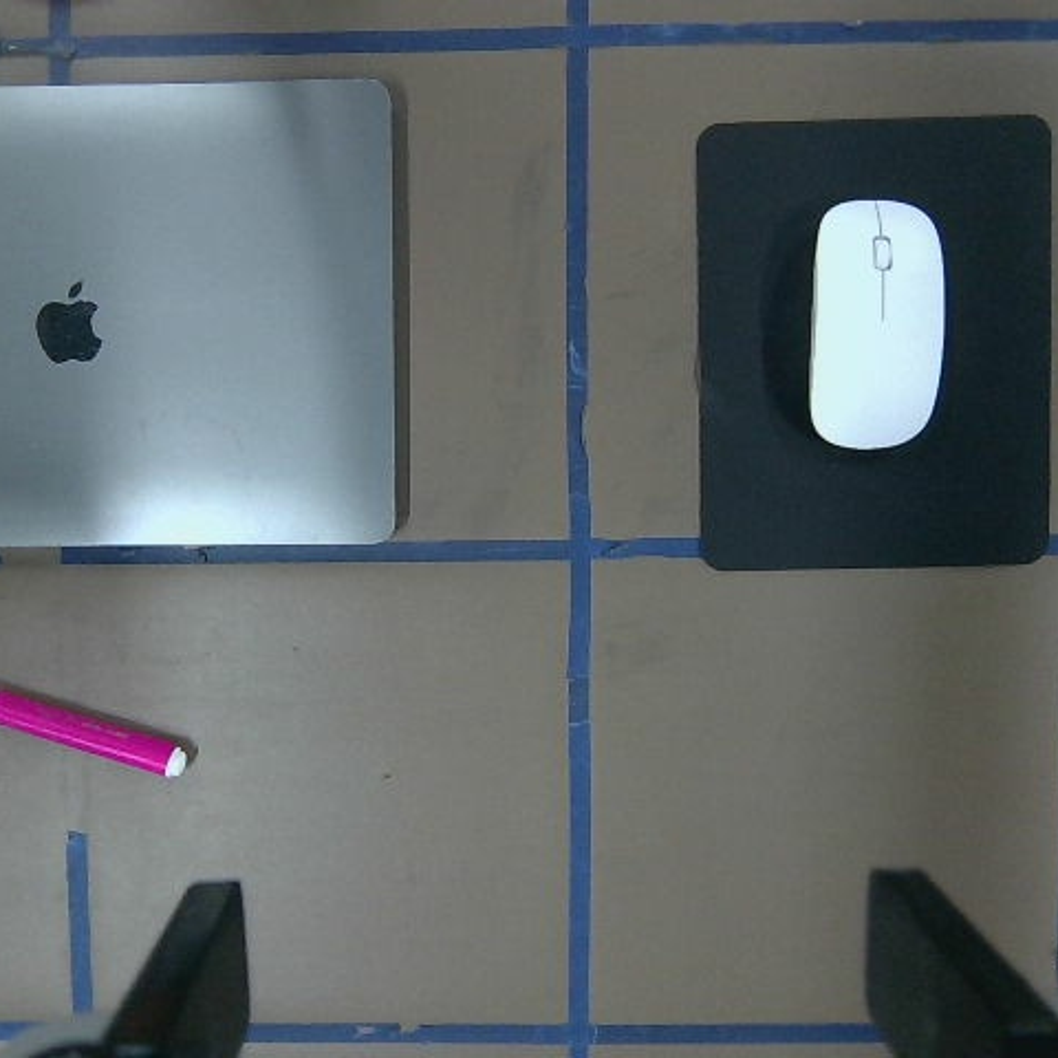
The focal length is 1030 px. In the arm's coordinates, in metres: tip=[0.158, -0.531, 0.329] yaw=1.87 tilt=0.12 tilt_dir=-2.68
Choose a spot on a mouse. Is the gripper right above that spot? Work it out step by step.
Mouse: pixel (878, 263)
Spot straight below the gripper: (515, 653)
Error right in the image: about 0.165 m
Error up in the image: about 0.174 m
Image right, in the arm's axes = (cos(yaw), sin(yaw)) = (cos(1.87), sin(1.87)) = (-0.295, 0.956)
Image up, in the arm's axes = (-sin(yaw), cos(yaw)) = (-0.956, -0.295)
Move = error right * image right + error up * image up = 0.165 * (-0.295, 0.956) + 0.174 * (-0.956, -0.295) = (-0.215, 0.106) m
New position = tip + move = (0.158, -0.531) + (-0.215, 0.106) = (-0.057, -0.425) m
Distance to move = sqrt((-0.215)^2 + 0.106^2) = 0.240 m
Lined up (within 0.02 m)? 0.240 >= 0.02, so no
